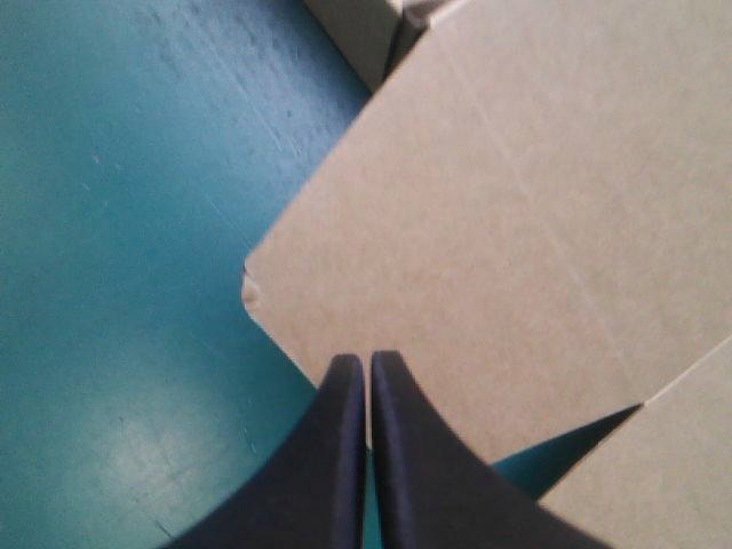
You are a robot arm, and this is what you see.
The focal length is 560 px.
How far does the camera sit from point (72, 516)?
25.4 centimetres
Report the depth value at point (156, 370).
25.7 centimetres
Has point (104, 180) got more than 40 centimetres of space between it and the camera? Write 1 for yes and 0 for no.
0
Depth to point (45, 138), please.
26.1 centimetres
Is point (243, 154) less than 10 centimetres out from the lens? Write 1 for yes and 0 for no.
0
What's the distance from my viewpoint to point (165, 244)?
26.0 centimetres
